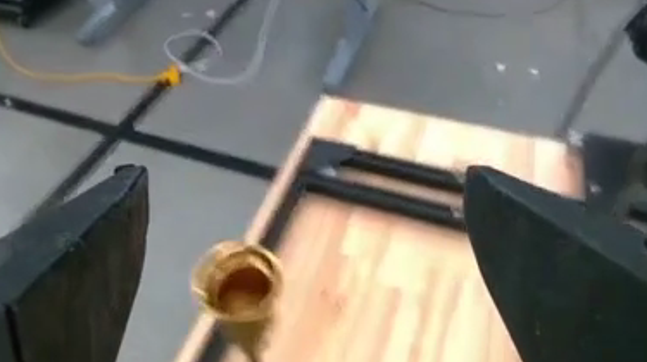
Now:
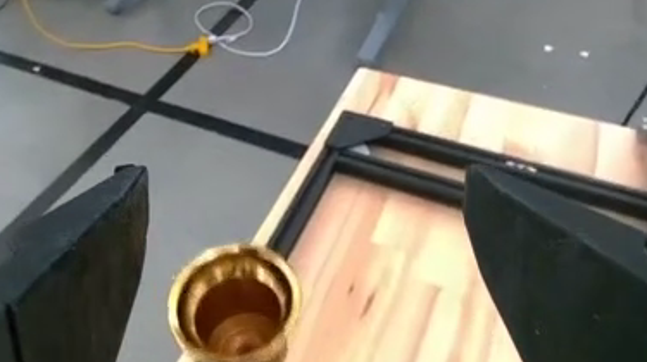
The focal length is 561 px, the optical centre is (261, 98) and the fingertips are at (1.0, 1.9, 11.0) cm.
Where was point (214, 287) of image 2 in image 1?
[228, 273]
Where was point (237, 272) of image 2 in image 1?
[243, 264]
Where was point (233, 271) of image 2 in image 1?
[240, 263]
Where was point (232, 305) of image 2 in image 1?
[238, 288]
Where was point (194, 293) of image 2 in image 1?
[214, 277]
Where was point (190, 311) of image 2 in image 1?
[213, 288]
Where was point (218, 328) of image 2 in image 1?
[230, 302]
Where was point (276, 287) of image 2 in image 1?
[269, 273]
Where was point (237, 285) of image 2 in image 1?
[242, 273]
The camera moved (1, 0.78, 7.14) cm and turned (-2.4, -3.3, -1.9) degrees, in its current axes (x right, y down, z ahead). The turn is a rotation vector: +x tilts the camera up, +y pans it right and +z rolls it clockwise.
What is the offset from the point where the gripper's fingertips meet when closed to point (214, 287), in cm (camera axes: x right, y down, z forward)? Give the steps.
Same point in image 1: (228, 273)
Lens distortion: small
Without the rotation = (228, 273) rotated by (2.4, 3.3, 1.9) degrees = (255, 247)
Shift in x = 255 - 214 = 41 px
Pixels from centre = 255 - 261 = -6 px
Depth = (focal length × move right - pixels from centre × move ahead) / shift = (561 × 1 - (-6) × 7.14) / 41 = (561 - (-42.84)) / 41 = 603.84 / 41 = 14.7 cm
Right of the camera = (x - centre x) × depth / focal length = (214 - 261) × 14.7 / 561 = -1.2 cm
Down from the camera = (y - centre y) × depth / focal length = (287 - 98) × 14.7 / 561 = 5.0 cm
Offset = (right, down, depth) - fingertips = (-1.2, 5.0, 14.7) - (1.0, 1.9, 11.0) = (-2.2, 3.1, 3.7) cm
Is that point where the fingertips would close? no
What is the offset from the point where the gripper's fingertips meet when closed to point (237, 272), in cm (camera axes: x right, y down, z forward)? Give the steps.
Same point in image 1: (243, 264)
Lens distortion: small
Without the rotation = (243, 264) rotated by (2.4, 3.3, 1.9) degrees = (270, 239)
Shift in x = 270 - 237 = 33 px
Pixels from centre = 270 - 261 = 9 px
Depth = (focal length × move right - pixels from centre × move ahead) / shift = (561 × 1 - 9 × 7.14) / 33 = (561 - 64.26) / 33 = 496.74 / 33 = 15.1 cm
Right of the camera = (x - centre x) × depth / focal length = (237 - 261) × 15.1 / 561 = -0.6 cm
Down from the camera = (y - centre y) × depth / focal length = (272 - 98) × 15.1 / 561 = 4.7 cm
Offset = (right, down, depth) - fingertips = (-0.6, 4.7, 15.1) - (1.0, 1.9, 11.0) = (-1.6, 2.8, 4.1) cm
Is that point where the fingertips would close? no
